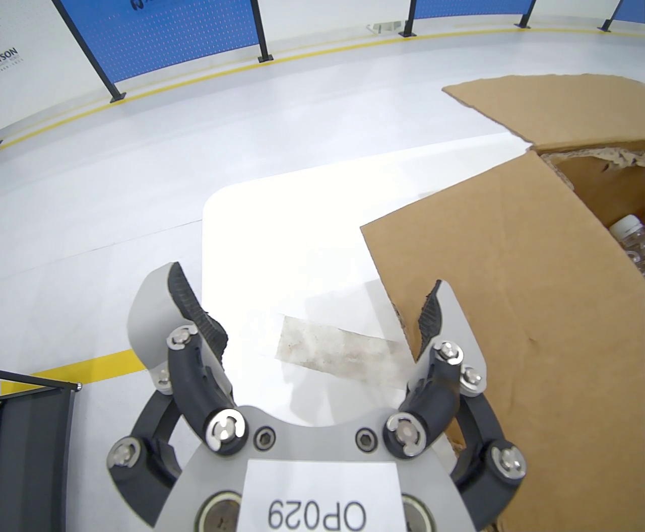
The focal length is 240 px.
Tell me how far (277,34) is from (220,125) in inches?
49.72

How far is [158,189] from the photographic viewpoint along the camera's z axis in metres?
1.355

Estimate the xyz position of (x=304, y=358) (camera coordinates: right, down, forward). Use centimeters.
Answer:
(-0.9, 9.1, 25.2)

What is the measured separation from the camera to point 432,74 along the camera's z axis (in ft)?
5.955

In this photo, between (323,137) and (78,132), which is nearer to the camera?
(323,137)

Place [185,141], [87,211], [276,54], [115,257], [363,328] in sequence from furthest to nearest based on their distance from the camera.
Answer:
1. [276,54]
2. [185,141]
3. [87,211]
4. [115,257]
5. [363,328]

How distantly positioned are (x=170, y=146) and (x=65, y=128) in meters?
1.258

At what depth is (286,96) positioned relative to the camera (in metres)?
1.763

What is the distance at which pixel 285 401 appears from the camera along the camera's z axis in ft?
0.769

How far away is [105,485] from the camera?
2.331 ft

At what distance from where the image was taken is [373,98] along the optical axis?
167.0cm

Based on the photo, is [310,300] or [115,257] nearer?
[310,300]

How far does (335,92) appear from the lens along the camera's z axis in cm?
173.7

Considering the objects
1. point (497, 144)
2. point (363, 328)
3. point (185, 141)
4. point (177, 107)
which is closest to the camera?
point (363, 328)

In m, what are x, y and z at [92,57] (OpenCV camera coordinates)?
(-1.844, -1.801, 1.774)

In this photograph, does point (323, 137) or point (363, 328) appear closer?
point (363, 328)

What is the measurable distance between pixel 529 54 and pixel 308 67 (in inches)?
82.86

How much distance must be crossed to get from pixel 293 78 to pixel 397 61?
90.9 cm

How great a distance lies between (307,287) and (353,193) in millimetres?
168

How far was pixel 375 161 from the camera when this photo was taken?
389 mm

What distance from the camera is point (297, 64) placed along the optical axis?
2.041 m

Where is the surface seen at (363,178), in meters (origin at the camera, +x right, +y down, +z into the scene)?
(0.079, -0.147, 0.373)

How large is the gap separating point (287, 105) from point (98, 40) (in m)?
1.705
